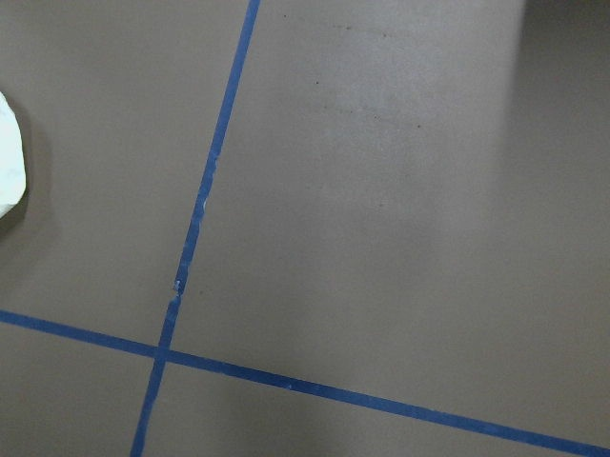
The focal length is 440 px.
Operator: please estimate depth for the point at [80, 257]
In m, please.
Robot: 0.39 m
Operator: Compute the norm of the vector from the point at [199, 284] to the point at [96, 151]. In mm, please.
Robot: 155 mm
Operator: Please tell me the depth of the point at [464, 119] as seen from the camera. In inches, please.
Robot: 16 in
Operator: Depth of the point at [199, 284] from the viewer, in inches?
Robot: 15 in
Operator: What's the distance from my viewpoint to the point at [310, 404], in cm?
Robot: 37 cm
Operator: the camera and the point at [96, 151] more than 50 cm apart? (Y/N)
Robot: N
